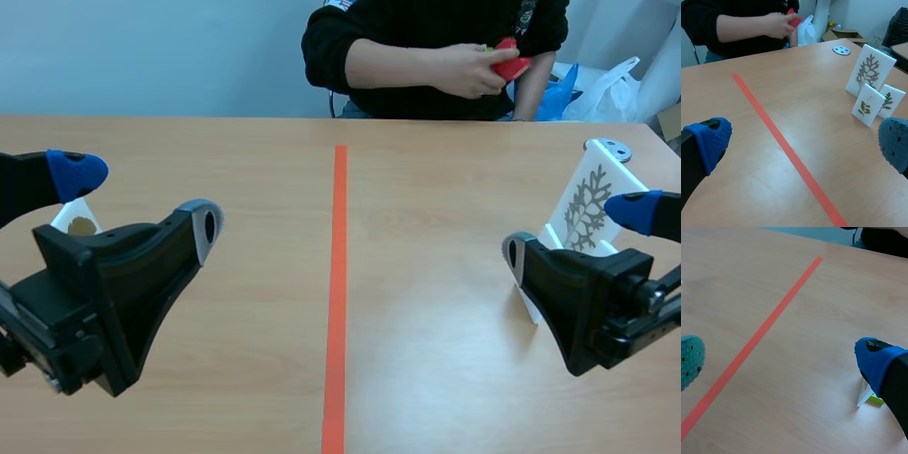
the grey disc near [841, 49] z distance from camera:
80.4 cm
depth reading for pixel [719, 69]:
58.9 cm
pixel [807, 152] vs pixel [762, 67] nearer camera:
pixel [807, 152]
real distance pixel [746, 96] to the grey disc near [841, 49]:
49.6 cm
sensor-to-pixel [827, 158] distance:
40.6 cm
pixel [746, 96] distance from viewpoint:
51.5 cm
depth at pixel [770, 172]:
36.7 cm
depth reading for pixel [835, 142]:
44.0 cm
